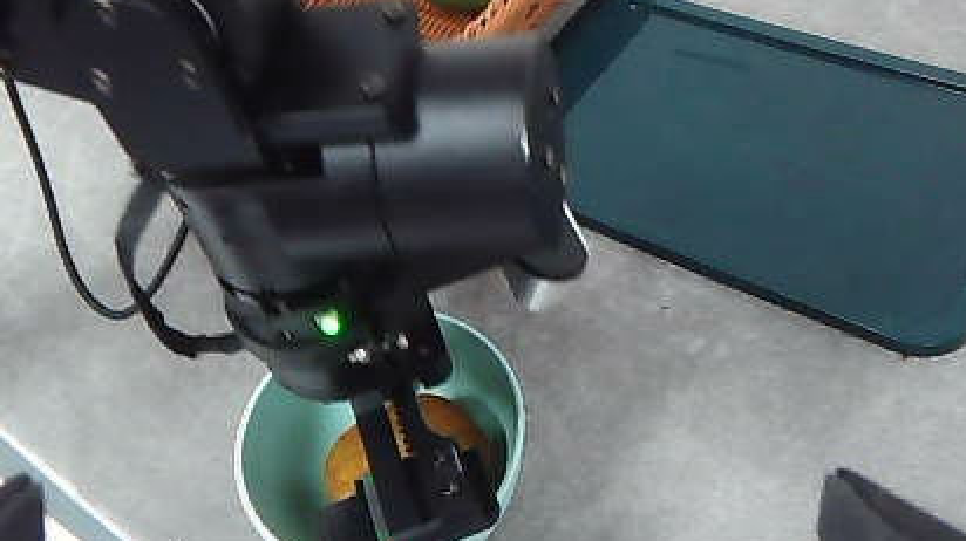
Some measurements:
In this picture, the mint-green bowl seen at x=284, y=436 is left of the gripper or right? Tell me briefly.
Answer:
Left for the mint-green bowl.
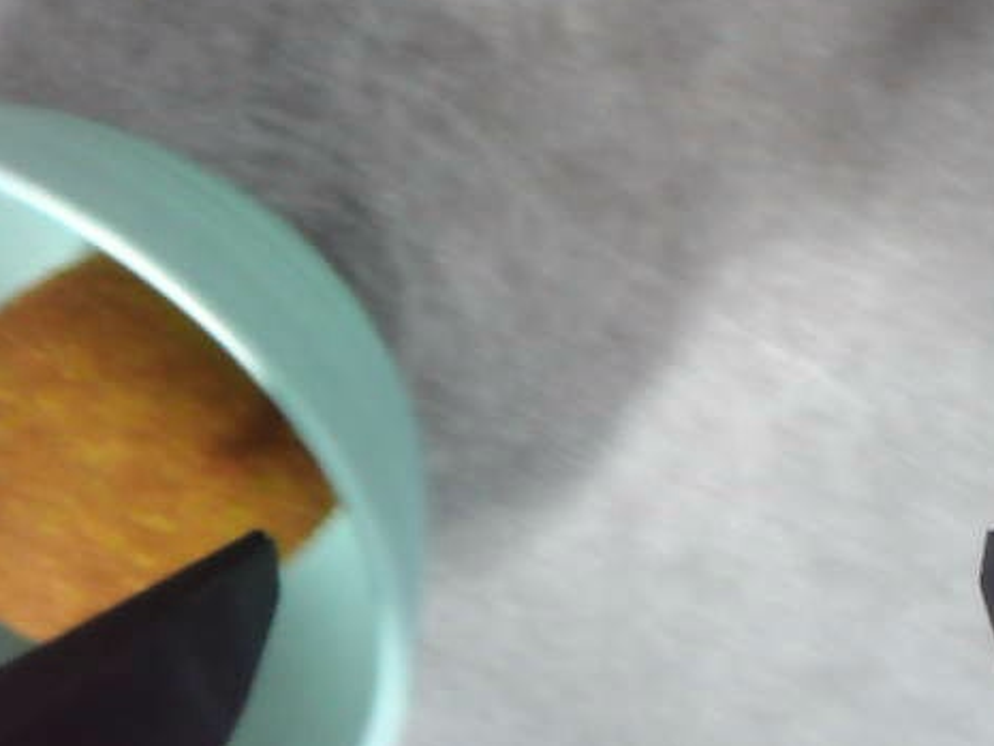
In this picture, the mint-green bowl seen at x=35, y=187 is left of the gripper or right? Tell me briefly.
Answer:
Left for the mint-green bowl.
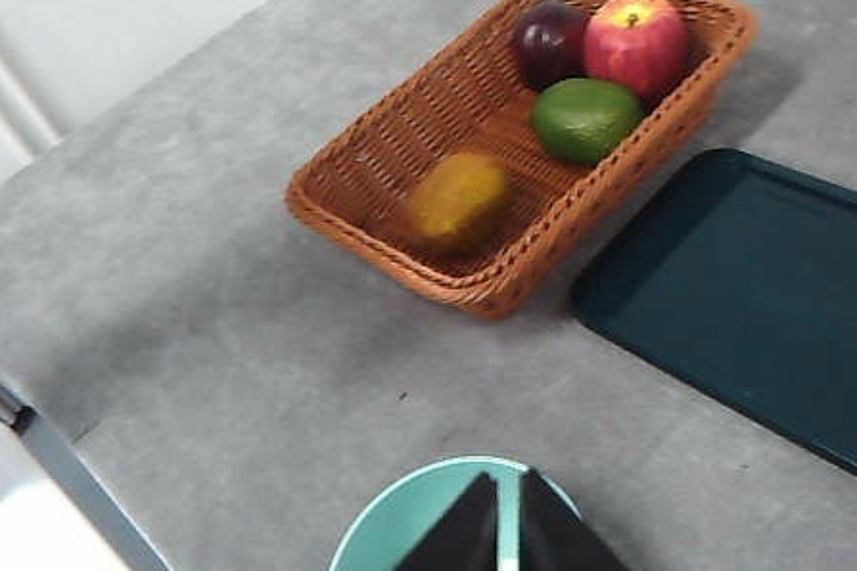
In this picture, the green fruit seen at x=585, y=117 is left of the gripper or right? Tell me briefly.
Answer:
Right for the green fruit seen at x=585, y=117.
